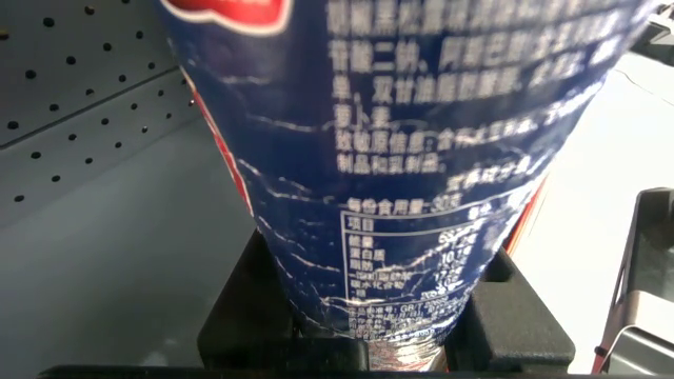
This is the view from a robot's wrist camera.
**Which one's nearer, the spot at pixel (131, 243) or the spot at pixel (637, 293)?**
The spot at pixel (131, 243).

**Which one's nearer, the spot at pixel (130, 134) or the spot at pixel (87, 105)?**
The spot at pixel (87, 105).

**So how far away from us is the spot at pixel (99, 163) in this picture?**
278 mm.

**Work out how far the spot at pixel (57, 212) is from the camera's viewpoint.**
265 mm.

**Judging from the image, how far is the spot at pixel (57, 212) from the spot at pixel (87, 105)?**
87 mm.

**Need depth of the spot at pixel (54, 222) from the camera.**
265 mm.

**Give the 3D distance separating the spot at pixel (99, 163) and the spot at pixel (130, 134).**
33 mm.

